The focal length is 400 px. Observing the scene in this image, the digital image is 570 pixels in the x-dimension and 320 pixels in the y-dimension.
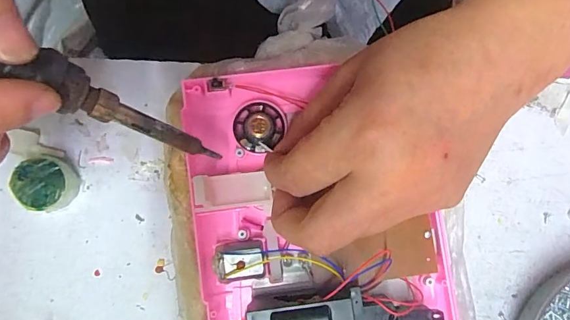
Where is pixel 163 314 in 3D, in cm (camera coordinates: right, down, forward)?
(-7.5, 9.7, 24.9)

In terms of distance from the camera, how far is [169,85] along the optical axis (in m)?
0.278

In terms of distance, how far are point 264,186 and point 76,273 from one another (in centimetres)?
13.5

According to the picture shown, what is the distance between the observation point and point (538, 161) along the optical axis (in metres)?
0.265

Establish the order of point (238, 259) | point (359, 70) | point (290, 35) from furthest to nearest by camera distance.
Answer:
point (290, 35)
point (238, 259)
point (359, 70)

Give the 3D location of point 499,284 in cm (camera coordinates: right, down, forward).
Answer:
(13.9, 8.1, 25.1)

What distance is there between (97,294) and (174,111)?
125 mm

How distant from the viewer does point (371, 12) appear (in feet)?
1.171

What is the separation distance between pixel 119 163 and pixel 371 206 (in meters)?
0.176

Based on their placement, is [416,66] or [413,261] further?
[413,261]

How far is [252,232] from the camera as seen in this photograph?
22.6 cm

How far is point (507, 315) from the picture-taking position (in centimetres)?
24.7

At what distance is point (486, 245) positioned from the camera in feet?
0.841

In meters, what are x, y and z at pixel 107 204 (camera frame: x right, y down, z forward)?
(-0.113, 0.029, 0.262)

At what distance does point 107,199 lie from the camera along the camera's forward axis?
26.3 cm

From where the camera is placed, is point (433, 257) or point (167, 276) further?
point (167, 276)

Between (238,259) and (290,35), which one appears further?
(290,35)

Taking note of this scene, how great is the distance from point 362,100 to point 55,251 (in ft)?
0.705

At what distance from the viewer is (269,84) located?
0.769ft

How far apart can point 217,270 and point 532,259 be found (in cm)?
20.1

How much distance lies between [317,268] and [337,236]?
0.056 metres

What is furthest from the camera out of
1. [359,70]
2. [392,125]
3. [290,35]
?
[290,35]

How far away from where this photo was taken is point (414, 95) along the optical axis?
0.157 metres
